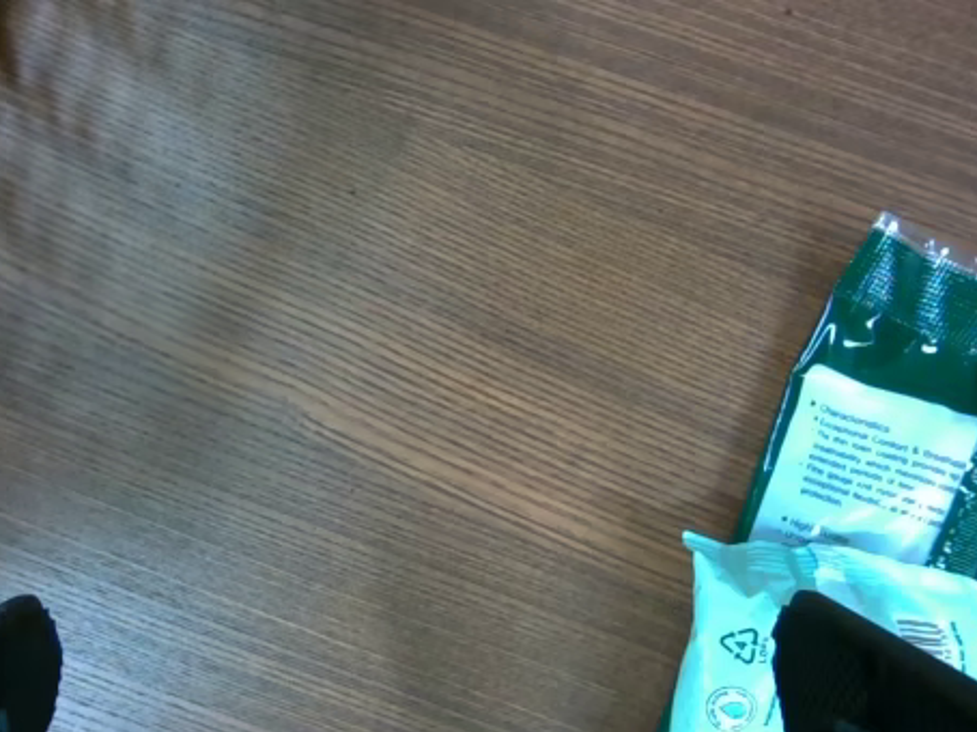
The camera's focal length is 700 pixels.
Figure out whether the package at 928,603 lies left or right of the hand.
right
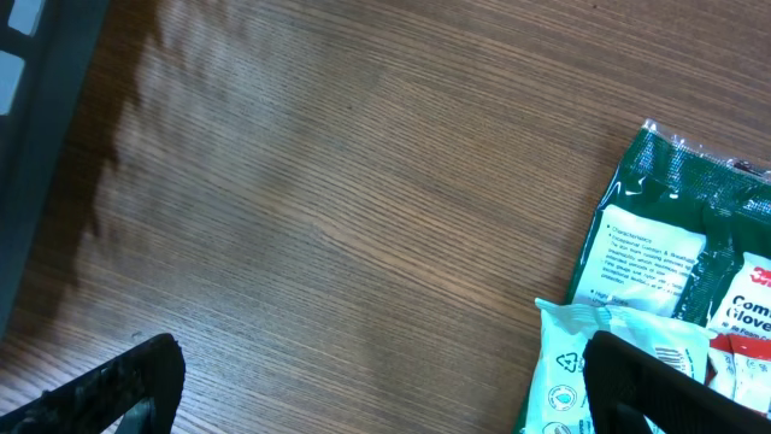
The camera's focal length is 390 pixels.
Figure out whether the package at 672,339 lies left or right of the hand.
right
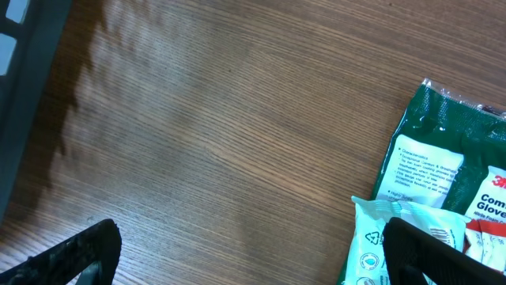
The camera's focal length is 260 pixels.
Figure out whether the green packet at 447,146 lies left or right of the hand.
right
